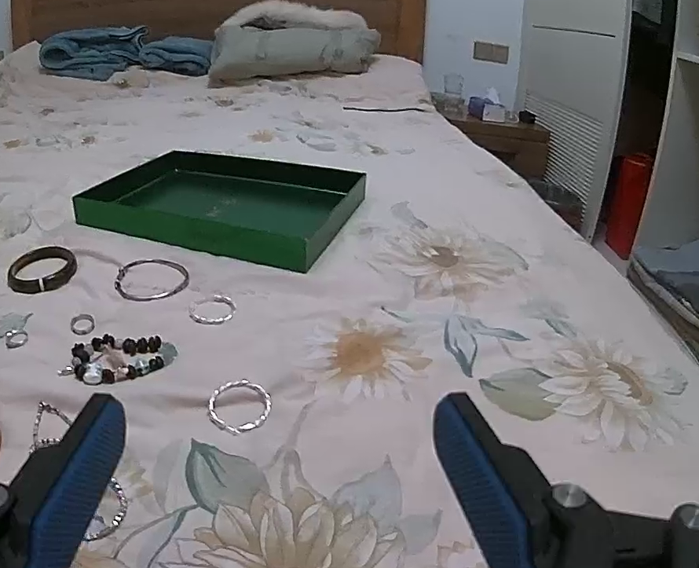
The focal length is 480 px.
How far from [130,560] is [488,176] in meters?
0.723

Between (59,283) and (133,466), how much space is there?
234 millimetres

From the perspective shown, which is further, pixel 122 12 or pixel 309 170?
pixel 122 12

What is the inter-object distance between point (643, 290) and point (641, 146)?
50.6cm

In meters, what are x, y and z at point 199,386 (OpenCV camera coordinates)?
(-0.100, 0.070, 0.310)

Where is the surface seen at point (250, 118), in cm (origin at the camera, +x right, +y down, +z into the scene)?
(-22.1, -38.2, 105.0)

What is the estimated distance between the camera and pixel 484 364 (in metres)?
0.341

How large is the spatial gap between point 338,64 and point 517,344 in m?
1.319

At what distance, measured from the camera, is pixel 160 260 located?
450 millimetres

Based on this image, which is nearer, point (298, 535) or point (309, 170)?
point (298, 535)

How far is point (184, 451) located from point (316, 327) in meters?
0.149

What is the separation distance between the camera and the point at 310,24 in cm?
145.3

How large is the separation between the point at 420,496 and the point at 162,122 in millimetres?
1008

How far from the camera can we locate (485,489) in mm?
86

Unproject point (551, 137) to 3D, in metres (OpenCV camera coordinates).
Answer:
(0.828, -0.572, 1.759)

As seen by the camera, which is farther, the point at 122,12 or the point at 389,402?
the point at 122,12

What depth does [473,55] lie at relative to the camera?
1.929m

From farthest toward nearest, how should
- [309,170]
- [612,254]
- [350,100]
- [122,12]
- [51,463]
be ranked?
[122,12]
[612,254]
[350,100]
[309,170]
[51,463]

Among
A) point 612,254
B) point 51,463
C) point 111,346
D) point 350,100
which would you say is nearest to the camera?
point 51,463

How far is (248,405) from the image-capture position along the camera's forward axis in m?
0.299

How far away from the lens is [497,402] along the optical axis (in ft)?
1.021

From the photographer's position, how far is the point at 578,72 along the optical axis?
1504mm

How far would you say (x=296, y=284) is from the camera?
1.409 ft
